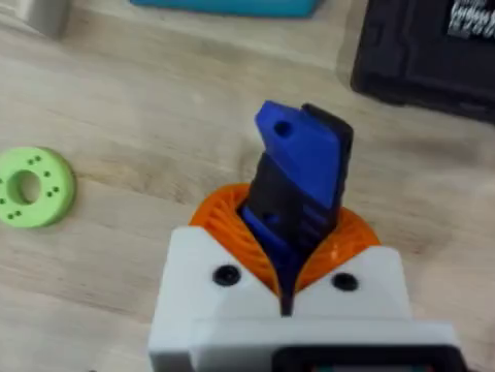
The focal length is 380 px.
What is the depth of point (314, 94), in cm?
42.2
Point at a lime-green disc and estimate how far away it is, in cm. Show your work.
Location: (24, 160)
Endpoints: (29, 148), (29, 226)
Apparent size = 226 - 148 = 78 px
Actual size ~ 8.4 cm
Depth = focal length * actual size / apparent size = 380 * 8.4 / 78 = 40.9 cm
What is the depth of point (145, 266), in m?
0.423
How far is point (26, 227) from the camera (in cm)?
42.4
